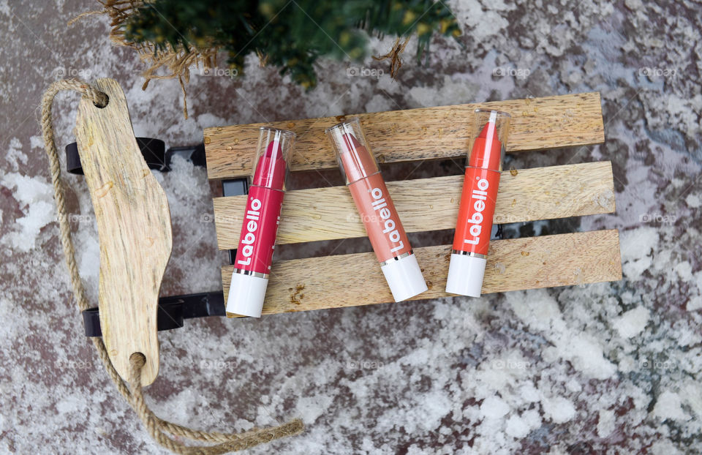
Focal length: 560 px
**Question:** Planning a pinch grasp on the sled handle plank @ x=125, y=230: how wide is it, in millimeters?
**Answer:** about 39 millimeters

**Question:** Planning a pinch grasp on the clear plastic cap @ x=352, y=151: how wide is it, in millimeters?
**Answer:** about 19 millimeters

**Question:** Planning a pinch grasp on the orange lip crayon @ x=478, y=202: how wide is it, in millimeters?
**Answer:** about 19 millimeters

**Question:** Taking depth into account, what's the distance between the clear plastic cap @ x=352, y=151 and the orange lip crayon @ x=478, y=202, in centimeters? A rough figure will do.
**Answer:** about 8 centimeters

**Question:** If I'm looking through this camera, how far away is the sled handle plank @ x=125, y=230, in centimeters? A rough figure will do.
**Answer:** about 31 centimeters

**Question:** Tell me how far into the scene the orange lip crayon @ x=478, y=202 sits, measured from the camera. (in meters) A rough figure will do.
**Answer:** about 0.31 meters

